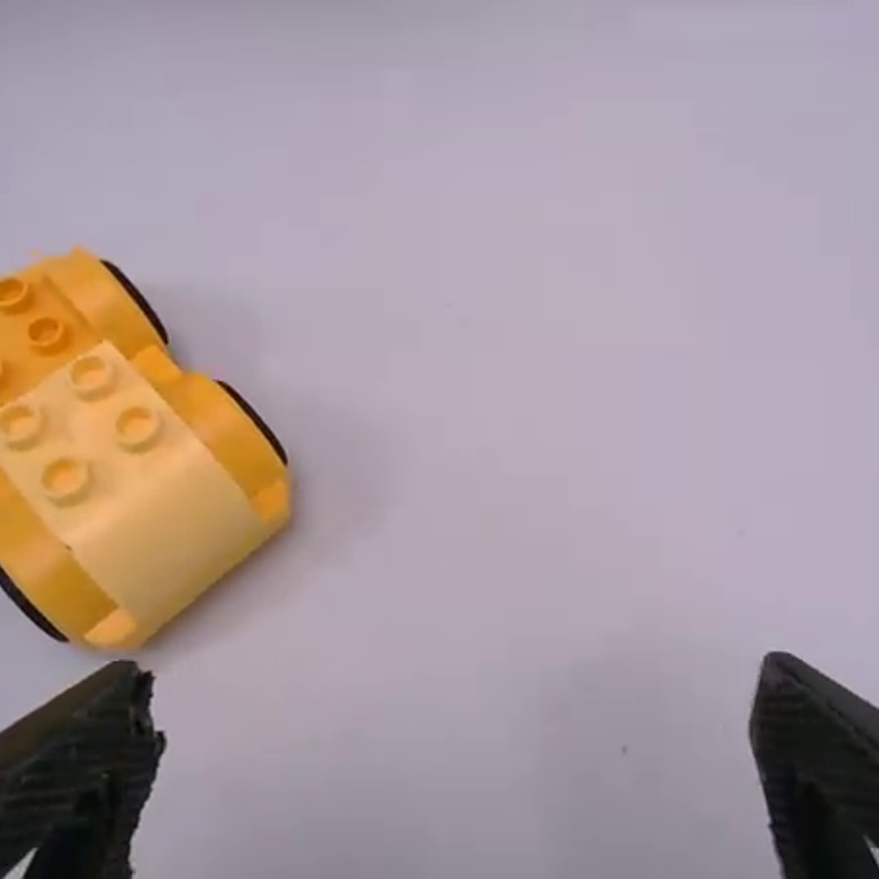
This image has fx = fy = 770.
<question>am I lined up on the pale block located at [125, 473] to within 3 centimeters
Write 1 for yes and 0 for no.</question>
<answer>0</answer>
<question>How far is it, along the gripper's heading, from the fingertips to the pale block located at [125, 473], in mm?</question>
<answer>The pale block located at [125, 473]: 59 millimeters.</answer>
